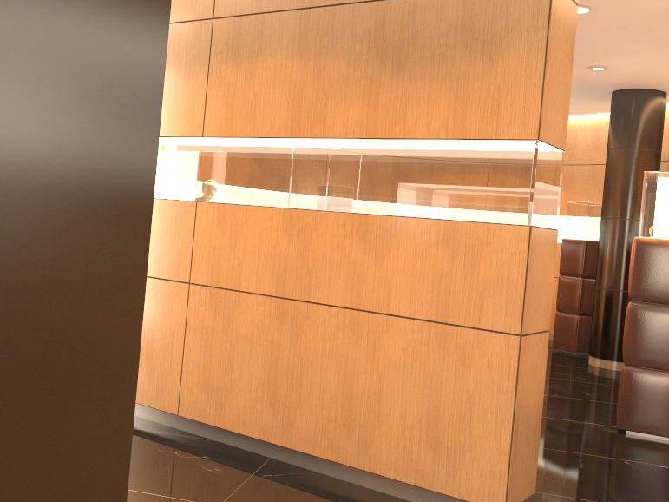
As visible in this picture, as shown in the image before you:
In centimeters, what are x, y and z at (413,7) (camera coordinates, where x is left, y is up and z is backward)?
(-41, 127, -399)

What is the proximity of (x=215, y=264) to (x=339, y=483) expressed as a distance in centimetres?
148

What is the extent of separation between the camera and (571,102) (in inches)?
402

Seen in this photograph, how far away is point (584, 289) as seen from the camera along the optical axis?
1004cm

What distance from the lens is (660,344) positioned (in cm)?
579

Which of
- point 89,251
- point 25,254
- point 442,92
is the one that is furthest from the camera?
point 442,92

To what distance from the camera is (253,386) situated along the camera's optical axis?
4506 mm

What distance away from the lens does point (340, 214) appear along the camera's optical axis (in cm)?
420

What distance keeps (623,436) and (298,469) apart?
2.81 metres

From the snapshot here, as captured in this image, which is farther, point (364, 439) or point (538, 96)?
point (364, 439)

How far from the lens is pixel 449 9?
3.87m

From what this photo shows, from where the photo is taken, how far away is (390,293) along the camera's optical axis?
4.02 meters

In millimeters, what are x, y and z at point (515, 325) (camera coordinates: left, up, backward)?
(-851, -347, -3646)

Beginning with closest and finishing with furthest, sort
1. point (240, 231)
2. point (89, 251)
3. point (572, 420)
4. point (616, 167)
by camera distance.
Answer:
point (89, 251), point (240, 231), point (572, 420), point (616, 167)

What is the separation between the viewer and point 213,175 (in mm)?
4731

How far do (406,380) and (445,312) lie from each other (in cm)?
42

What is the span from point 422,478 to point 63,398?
11.1 ft

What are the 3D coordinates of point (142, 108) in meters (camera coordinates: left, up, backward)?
(0.20, 0.15, -0.78)

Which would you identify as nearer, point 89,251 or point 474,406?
point 89,251

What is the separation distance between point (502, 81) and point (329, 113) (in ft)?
3.31

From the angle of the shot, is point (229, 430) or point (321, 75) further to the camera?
point (229, 430)

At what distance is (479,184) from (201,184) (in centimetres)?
185

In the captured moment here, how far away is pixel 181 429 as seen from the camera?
489 centimetres
